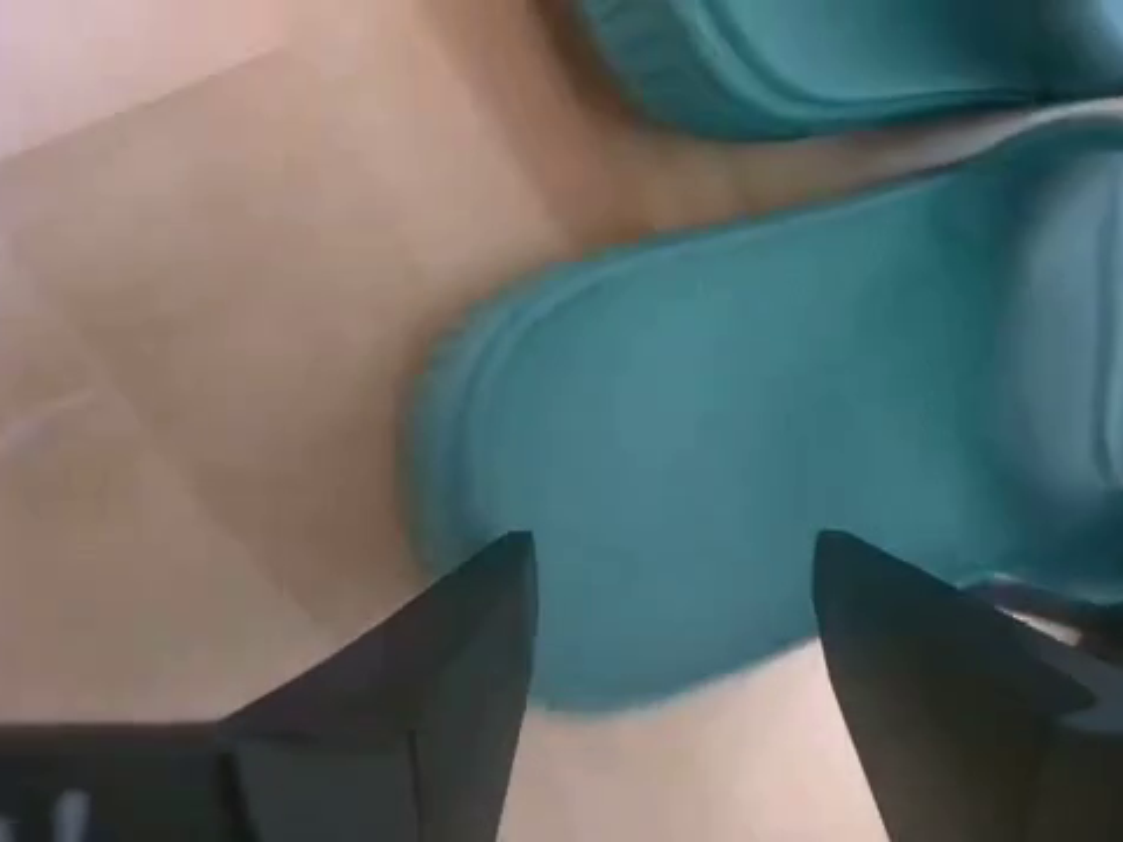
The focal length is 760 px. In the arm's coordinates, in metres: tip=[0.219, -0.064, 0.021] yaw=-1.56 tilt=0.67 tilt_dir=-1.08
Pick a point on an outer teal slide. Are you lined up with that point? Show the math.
Outer teal slide: pixel (855, 401)
Spot straight below the gripper: (557, 514)
Error right in the image ≈ 0.072 m
Error up in the image ≈ 0.020 m
Image right, in the arm's axes = (cos(yaw), sin(yaw)) = (cos(-1.56), sin(-1.56)) = (0.011, -1.000)
Image up, in the arm's axes = (-sin(yaw), cos(yaw)) = (1.000, 0.011)
Move = error right × image right + error up × image up = 0.072 × (0.011, -1.000) + 0.020 × (1.000, 0.011) = (0.021, -0.072) m
Goal = tip + move = (0.219, -0.064) + (0.021, -0.072) = (0.240, -0.136) m
Distance to move = √(0.021² + (-0.072)²) = 0.075 m
Lined up (within 0.02 m)? 0.075 ≥ 0.02, so no
